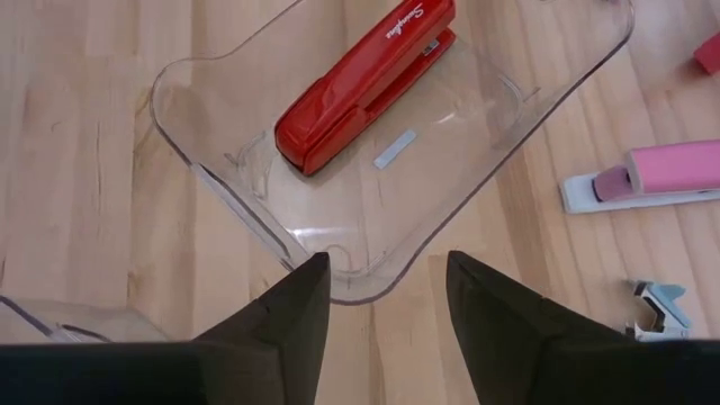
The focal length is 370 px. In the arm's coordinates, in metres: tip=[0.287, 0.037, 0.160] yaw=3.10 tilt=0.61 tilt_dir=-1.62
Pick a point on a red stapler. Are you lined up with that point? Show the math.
Red stapler: at (394, 55)
Where the gripper would land if it went straight down: (369, 285)
Gap right in the image ≈ 0.016 m
Gap up in the image ≈ 0.157 m
Image right, in the arm's axes = (cos(yaw), sin(yaw)) = (cos(3.10), sin(3.10)) = (-0.999, 0.042)
Image up, in the arm's axes = (-sin(yaw), cos(yaw)) = (-0.042, -0.999)
Move = gap right × image right + gap up × image up = 0.016 × (-0.999, 0.042) + 0.157 × (-0.042, -0.999) = (-0.023, -0.156) m
Goal = tip + move = (0.287, 0.037) + (-0.023, -0.156) = (0.264, -0.119) m
Length of the move = √((-0.023)² + (-0.156)²) = 0.158 m
Lined up (within 0.02 m)? 0.158 ≥ 0.02, so no
